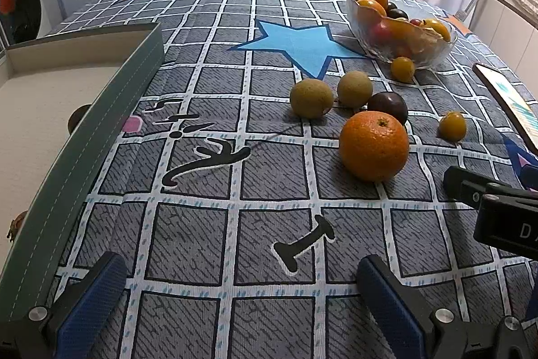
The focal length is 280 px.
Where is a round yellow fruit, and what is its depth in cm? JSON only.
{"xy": [311, 98], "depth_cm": 15.7}
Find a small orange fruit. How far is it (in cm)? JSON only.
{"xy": [374, 140], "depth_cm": 12.2}
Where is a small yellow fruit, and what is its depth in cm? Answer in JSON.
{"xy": [354, 85], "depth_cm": 16.6}
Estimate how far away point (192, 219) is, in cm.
12.7
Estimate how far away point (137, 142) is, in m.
0.16
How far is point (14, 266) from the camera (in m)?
0.08
